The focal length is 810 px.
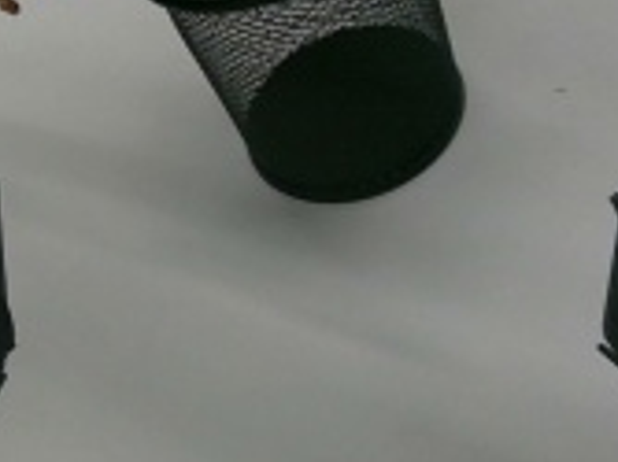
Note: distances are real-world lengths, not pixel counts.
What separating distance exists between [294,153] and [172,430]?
97 millimetres

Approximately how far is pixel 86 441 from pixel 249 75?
129mm

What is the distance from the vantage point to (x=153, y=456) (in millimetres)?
250

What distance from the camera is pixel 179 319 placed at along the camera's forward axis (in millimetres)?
276

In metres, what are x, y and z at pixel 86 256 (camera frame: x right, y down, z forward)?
(-0.086, 0.010, 0.304)

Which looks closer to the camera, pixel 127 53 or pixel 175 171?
pixel 175 171

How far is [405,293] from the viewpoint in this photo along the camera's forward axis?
0.256m

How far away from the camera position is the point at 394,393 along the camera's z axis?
0.239 metres

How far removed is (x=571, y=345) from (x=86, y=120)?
224 mm

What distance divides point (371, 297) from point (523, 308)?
46mm

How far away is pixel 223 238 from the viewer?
0.952ft

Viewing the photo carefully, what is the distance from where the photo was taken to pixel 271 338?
0.857ft

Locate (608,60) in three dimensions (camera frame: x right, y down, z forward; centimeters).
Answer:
(10.2, -5.9, 28.2)

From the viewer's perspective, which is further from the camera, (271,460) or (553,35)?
(553,35)

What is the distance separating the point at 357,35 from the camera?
0.740ft

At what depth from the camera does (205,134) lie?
322mm

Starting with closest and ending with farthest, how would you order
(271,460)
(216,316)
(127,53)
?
(271,460) < (216,316) < (127,53)
